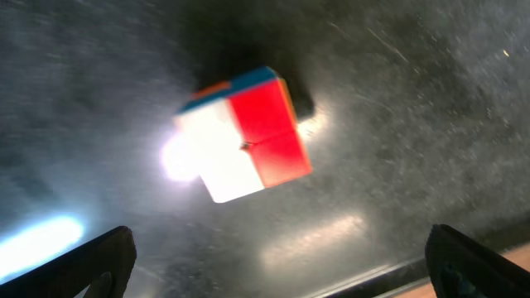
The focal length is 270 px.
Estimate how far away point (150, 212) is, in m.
0.195
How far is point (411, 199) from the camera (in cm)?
20.8
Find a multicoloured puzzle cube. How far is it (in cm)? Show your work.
Location: (236, 123)
Edge pixels: (194, 153), (295, 117)
Size in pixels = √((295 - 194)² + (153 - 117)²) = 107 px
True size ≈ 4.9 cm
Depth = focal length × true size / size in pixels = 270 × 4.9 / 107 = 12.4 cm
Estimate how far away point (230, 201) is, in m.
0.197
